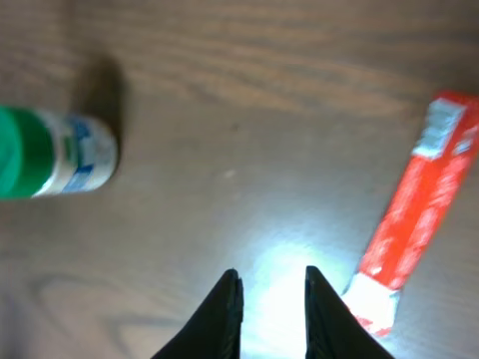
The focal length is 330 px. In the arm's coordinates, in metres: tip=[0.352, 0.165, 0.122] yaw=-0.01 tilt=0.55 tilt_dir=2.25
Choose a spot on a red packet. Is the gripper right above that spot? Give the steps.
Red packet: at (461, 120)
Spot straight below the gripper: (338, 227)
Offset right in the picture ≈ 0.070 m
Offset up in the picture ≈ 0.067 m
Picture right, in the arm's axes = (cos(yaw), sin(yaw)) = (cos(-0.01), sin(-0.01)) = (1.000, -0.010)
Picture up, in the arm's axes = (-sin(yaw), cos(yaw)) = (0.010, 1.000)
Move = offset right × picture right + offset up × picture up = 0.070 × (1.000, -0.010) + 0.067 × (0.010, 1.000) = (0.071, 0.066) m
Target = tip + move = (0.352, 0.165) + (0.071, 0.066) = (0.423, 0.231) m
Length of the move = √(0.071² + 0.066²) = 0.097 m
Lined up (within 0.02 m)? 0.097 ≥ 0.02, so no
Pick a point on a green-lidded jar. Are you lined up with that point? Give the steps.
Green-lidded jar: at (37, 154)
Spot straight below the gripper: (338, 227)
Offset right in the picture ≈ -0.192 m
Offset up in the picture ≈ 0.048 m
Picture right, in the arm's axes = (cos(yaw), sin(yaw)) = (cos(-0.01), sin(-0.01)) = (1.000, -0.010)
Picture up, in the arm's axes = (-sin(yaw), cos(yaw)) = (0.010, 1.000)
Move = offset right × picture right + offset up × picture up = -0.192 × (1.000, -0.010) + 0.048 × (0.010, 1.000) = (-0.192, 0.050) m
Target = tip + move = (0.352, 0.165) + (-0.192, 0.050) = (0.160, 0.215) m
Length of the move = √((-0.192)² + 0.050²) = 0.198 m
Lined up (within 0.02 m)? 0.198 ≥ 0.02, so no
